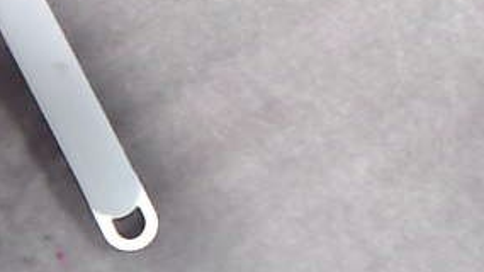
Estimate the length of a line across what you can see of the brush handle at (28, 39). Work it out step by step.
True size ≈ 1.8 cm
Opposite edges: (11, 49), (58, 25)
Size in pixels = sqrt((58 - 11)^2 + (49 - 25)^2) = 53 px
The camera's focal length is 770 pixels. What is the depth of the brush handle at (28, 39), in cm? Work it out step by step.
Depth = focal length * true size / size in pixels = 770 * 1.8 / 53 = 26.2 cm
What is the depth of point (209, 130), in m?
0.30
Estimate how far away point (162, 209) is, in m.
0.28
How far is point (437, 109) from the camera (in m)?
0.32
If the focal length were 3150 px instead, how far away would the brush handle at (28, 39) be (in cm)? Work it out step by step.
Depth = focal length * true size / size in pixels = 3150 * 1.8 / 53 = 107.0 cm
